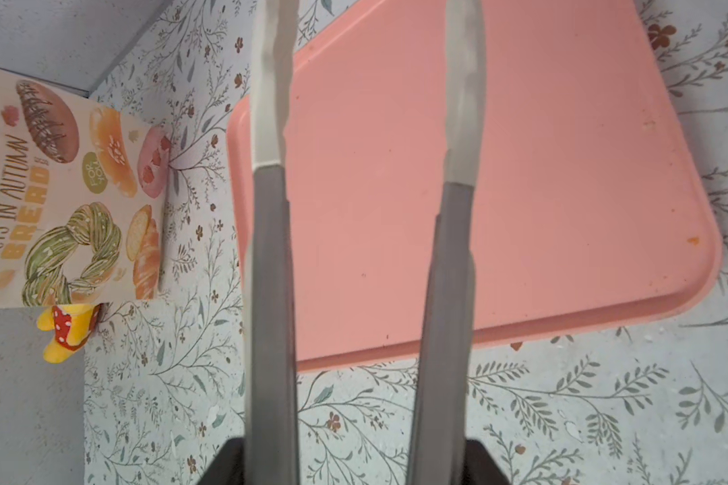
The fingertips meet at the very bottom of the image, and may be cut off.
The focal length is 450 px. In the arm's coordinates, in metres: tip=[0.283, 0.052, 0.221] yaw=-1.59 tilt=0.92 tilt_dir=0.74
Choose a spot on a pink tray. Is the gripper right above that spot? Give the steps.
Pink tray: pixel (595, 233)
Where the gripper would land: (350, 465)
Offset right in the image ~ -0.001 m
Offset up in the image ~ 0.059 m
Image right, in the arm's axes = (cos(yaw), sin(yaw)) = (cos(-1.59), sin(-1.59)) = (-0.019, -1.000)
Image up, in the arm's axes = (-sin(yaw), cos(yaw)) = (1.000, -0.019)
Move = offset right * image right + offset up * image up = -0.001 * (-0.019, -1.000) + 0.059 * (1.000, -0.019) = (0.059, 0.000) m
New position = tip + move = (0.283, 0.052) + (0.059, 0.000) = (0.342, 0.052) m
Distance to move = sqrt(0.059**2 + 0.000**2) = 0.059 m
Lined up (within 0.02 m)? 0.059 >= 0.02, so no
